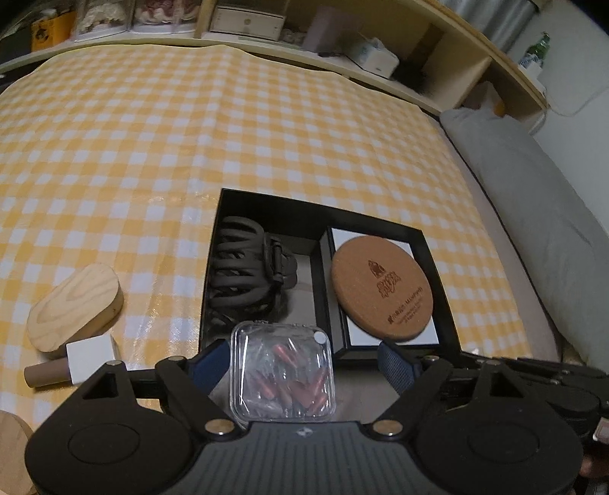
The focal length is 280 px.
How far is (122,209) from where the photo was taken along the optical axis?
0.757 ft

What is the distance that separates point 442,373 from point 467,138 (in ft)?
2.24

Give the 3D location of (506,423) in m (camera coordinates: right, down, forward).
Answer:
(0.052, 0.037, 0.051)

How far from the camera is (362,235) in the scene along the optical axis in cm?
24.9

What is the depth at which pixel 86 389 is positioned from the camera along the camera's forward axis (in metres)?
0.07

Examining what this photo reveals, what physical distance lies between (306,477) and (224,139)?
36.2cm

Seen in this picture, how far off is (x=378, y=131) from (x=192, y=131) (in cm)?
32.7

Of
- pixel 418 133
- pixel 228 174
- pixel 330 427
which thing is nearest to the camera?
pixel 330 427

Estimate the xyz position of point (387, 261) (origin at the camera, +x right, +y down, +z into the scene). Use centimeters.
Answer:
(7.1, -1.4, 23.3)

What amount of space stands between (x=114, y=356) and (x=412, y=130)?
63.3 cm

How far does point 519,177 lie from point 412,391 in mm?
647

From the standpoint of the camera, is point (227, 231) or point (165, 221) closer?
point (227, 231)

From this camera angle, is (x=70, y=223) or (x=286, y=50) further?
(x=286, y=50)

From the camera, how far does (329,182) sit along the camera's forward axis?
34.7cm

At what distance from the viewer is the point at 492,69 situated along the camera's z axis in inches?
26.03

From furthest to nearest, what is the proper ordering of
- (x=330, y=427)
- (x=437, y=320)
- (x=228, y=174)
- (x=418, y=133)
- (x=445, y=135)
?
1. (x=445, y=135)
2. (x=418, y=133)
3. (x=228, y=174)
4. (x=437, y=320)
5. (x=330, y=427)

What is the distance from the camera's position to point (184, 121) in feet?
1.02

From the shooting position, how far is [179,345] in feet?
0.64

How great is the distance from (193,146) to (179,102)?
4.24 inches

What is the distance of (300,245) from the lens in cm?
26.6

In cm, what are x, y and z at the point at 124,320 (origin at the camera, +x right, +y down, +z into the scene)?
(-13.9, 3.3, 18.7)

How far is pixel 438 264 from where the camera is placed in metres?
0.35

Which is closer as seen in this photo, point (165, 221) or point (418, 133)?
point (165, 221)
